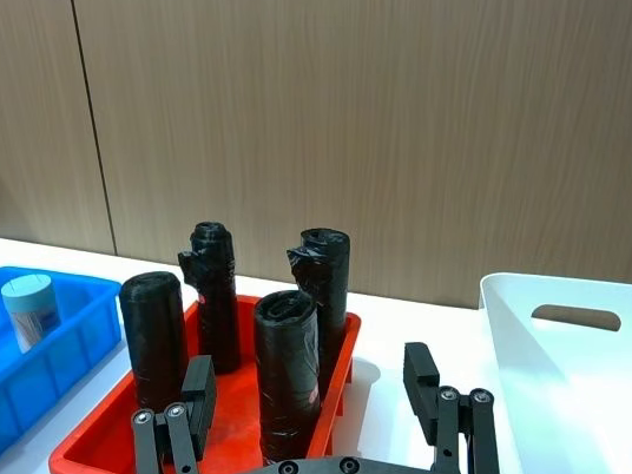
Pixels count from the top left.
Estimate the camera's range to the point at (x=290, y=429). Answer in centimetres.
33.7

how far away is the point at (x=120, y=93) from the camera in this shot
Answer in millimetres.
638

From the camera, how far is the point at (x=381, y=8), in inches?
19.9

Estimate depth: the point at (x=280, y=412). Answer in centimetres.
33.1

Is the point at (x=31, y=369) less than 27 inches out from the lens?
yes

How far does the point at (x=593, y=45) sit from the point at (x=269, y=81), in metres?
0.354

